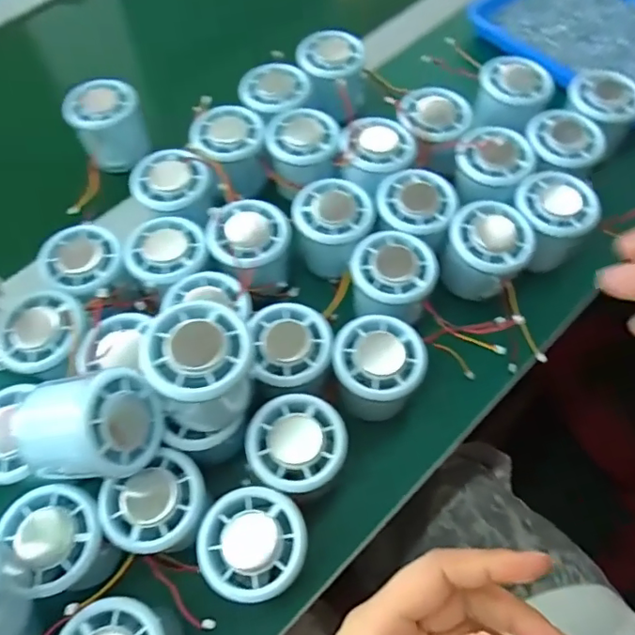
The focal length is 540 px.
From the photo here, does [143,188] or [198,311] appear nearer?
[198,311]

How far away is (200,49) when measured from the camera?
6.718 ft

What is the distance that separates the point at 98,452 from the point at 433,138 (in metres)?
0.325

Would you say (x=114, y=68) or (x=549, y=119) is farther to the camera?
(x=114, y=68)

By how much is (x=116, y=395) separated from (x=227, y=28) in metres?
2.062

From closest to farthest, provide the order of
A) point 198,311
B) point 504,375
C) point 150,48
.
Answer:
point 198,311 < point 504,375 < point 150,48

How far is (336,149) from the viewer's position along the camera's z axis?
42.9 centimetres

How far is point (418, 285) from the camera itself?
0.370 meters

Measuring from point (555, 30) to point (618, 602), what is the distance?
0.539 m

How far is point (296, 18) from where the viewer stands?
1.959 metres

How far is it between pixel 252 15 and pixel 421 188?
6.205 ft

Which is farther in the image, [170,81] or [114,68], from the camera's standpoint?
[170,81]

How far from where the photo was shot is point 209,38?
2.030 meters

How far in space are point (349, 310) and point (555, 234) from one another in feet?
0.517

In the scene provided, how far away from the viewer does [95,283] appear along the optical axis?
376mm

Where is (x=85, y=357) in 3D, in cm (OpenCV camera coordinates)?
(-14.7, 2.5, 34.4)

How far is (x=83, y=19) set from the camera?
4.663ft

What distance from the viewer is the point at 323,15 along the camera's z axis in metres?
1.939

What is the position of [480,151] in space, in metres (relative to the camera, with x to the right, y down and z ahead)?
(0.127, -0.129, 0.423)

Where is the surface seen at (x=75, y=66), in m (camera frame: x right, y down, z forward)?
(-0.647, -0.672, 1.452)

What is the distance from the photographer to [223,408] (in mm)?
308

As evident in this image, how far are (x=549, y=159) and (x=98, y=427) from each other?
0.372 meters

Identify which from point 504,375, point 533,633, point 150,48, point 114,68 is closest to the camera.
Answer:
point 533,633
